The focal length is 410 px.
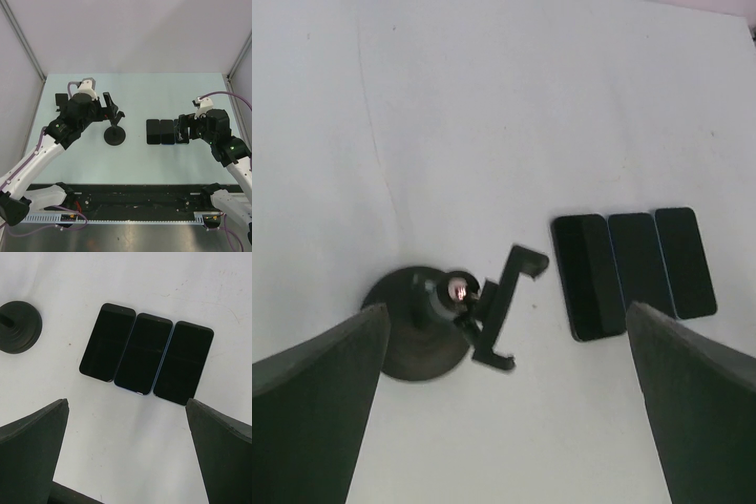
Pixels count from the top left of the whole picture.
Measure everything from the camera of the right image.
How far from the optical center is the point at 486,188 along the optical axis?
46.9cm

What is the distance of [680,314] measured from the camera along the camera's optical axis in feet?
1.645

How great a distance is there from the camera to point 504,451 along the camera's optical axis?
0.398 meters

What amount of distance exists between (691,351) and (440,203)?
1.233 ft

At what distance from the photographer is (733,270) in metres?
0.556

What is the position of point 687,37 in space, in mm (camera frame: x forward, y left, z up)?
(664, -300, 352)

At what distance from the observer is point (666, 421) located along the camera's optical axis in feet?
0.365

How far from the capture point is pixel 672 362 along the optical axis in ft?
0.351

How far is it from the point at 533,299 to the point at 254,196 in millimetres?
294

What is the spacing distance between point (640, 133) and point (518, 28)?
8.64 inches

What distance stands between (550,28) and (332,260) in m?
0.430

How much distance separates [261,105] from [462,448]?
39.1 centimetres

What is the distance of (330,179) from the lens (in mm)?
415

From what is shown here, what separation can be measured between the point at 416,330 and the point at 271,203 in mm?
183

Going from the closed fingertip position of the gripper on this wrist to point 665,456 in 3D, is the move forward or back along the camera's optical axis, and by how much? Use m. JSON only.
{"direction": "back", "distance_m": 0.036}

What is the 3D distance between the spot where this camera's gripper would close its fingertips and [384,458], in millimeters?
292

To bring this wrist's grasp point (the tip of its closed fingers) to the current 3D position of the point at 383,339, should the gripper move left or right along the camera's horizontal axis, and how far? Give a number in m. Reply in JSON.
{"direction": "left", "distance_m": 0.044}

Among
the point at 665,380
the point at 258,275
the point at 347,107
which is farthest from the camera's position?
the point at 347,107

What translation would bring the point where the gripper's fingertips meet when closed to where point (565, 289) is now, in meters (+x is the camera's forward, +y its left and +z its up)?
(0.312, -0.068, -0.023)

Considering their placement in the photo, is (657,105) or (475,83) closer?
(475,83)

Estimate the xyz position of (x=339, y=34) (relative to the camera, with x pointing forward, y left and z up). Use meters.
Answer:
(0.461, 0.184, 0.244)

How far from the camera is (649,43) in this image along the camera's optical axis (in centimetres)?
62.8

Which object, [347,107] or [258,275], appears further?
[347,107]

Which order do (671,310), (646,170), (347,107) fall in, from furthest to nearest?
(646,170) → (671,310) → (347,107)

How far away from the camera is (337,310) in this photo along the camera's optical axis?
0.384 meters

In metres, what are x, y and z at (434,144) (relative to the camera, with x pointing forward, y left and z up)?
(0.463, 0.078, 0.121)

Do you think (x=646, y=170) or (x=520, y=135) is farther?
(x=646, y=170)
